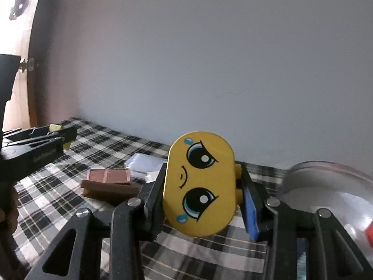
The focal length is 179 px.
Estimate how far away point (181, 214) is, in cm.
7.5
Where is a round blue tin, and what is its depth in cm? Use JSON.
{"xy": [251, 218], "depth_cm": 7.1}
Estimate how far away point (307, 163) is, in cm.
26.3
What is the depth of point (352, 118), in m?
0.301
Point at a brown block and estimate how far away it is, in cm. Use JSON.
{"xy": [111, 179], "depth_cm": 23.2}
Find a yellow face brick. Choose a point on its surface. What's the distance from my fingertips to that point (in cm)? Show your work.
Where the fingertips would meet: pixel (204, 170), depth ≈ 12.9 cm
Yellow face brick: pixel (198, 187), depth ≈ 8.5 cm
Ahead = object depth - fingertip depth = 8.5 - 12.9 = -4.4 cm
Right of the fingertips ≈ -0.3 cm
Down from the fingertips ≈ -0.3 cm
Distance = sqrt(ahead^2 + right^2 + down^2) = sqrt((-4.4)^2 + (-0.3)^2 + (-0.3)^2) = 4.4 cm
